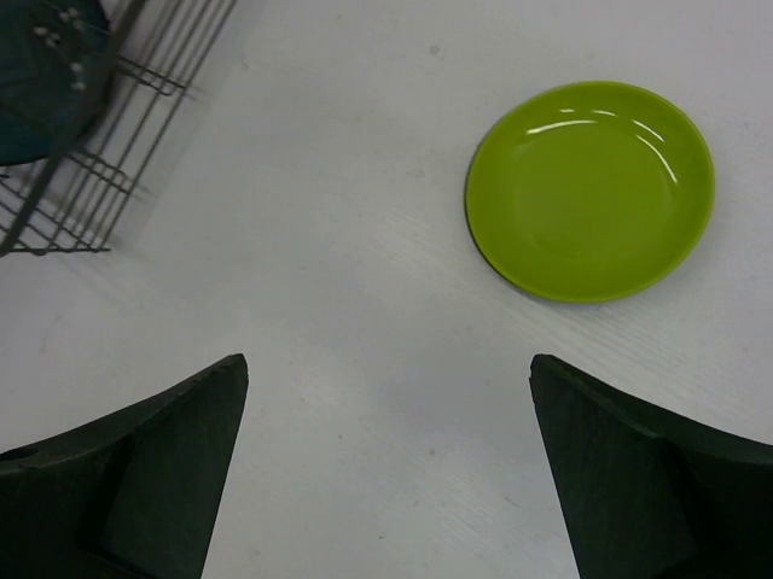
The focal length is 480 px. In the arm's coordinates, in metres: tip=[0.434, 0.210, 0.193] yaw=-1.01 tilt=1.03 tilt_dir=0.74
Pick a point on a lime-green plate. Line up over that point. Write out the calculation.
Lime-green plate: pixel (590, 189)
Spot straight below the gripper: (469, 367)
Error right in the picture ≈ 0.088 m
Error up in the picture ≈ 0.117 m
Picture right, in the arm's axes = (cos(yaw), sin(yaw)) = (cos(-1.01), sin(-1.01)) = (0.532, -0.847)
Picture up, in the arm's axes = (-sin(yaw), cos(yaw)) = (0.847, 0.532)
Move = error right × picture right + error up × picture up = 0.088 × (0.532, -0.847) + 0.117 × (0.847, 0.532) = (0.146, -0.012) m
New position = tip + move = (0.434, 0.210) + (0.146, -0.012) = (0.580, 0.198) m
Distance to move = √(0.146² + (-0.012)²) = 0.146 m
Lined up already (within 0.02 m)? 0.146 ≥ 0.02, so no
